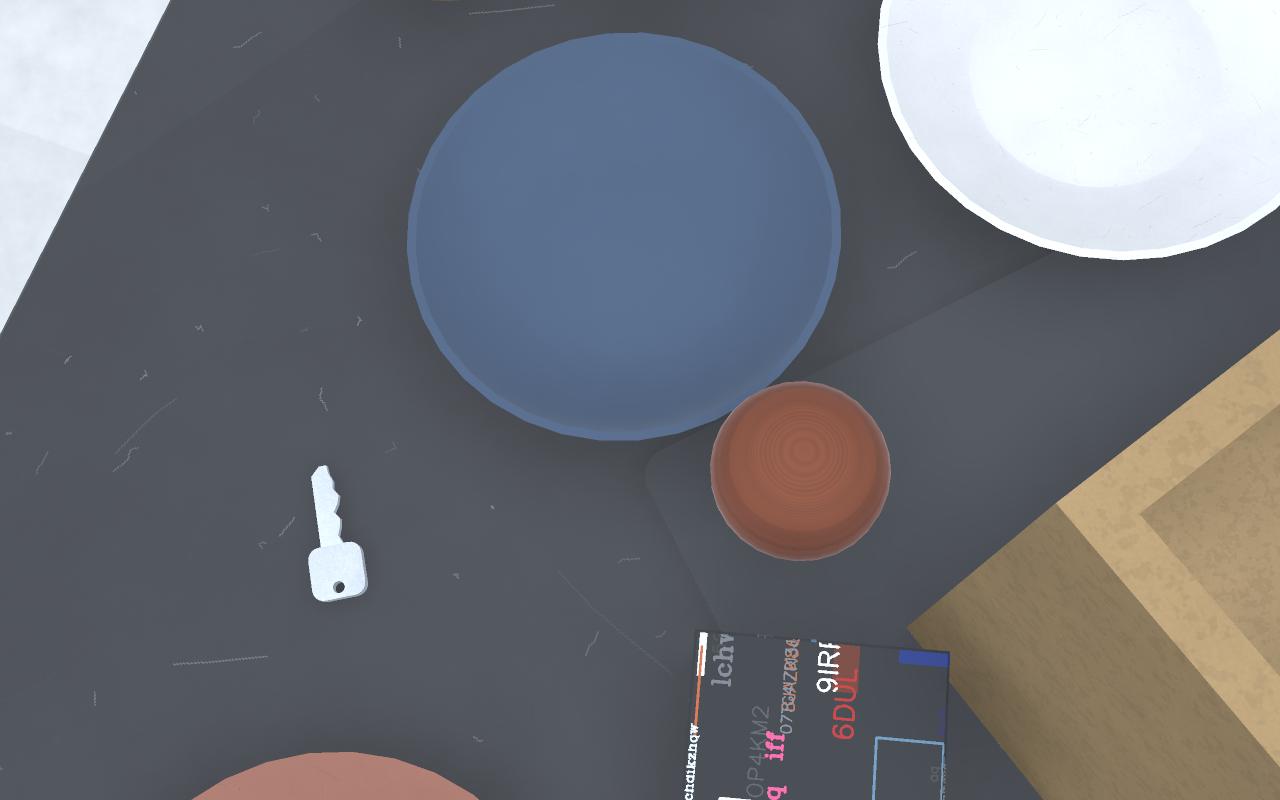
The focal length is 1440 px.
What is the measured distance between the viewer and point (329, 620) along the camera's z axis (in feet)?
1.580

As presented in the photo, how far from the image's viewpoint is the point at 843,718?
384 millimetres

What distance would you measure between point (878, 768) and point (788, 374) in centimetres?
15.6

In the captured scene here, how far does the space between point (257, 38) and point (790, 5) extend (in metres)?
0.200

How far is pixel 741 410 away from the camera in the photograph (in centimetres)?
44.6

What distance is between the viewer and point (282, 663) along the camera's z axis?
0.479 meters

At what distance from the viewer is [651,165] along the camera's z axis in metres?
0.512

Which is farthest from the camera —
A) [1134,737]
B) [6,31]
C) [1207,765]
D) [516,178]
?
[6,31]

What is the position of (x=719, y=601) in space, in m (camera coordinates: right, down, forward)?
(0.026, 0.066, 0.474)

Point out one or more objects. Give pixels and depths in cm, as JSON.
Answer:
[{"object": "key", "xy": [333, 550], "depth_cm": 48.4}, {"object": "bowl", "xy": [624, 236], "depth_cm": 50.6}]

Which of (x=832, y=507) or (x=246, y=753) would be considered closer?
(x=832, y=507)

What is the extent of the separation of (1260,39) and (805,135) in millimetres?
166

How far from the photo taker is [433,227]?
49.2 cm

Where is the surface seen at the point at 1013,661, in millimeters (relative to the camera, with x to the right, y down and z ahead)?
(95, 66, 365)

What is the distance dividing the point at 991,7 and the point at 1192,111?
8.0cm

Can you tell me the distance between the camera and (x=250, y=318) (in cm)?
51.1

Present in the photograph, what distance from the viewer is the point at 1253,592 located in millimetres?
462

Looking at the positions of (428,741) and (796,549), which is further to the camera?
(428,741)
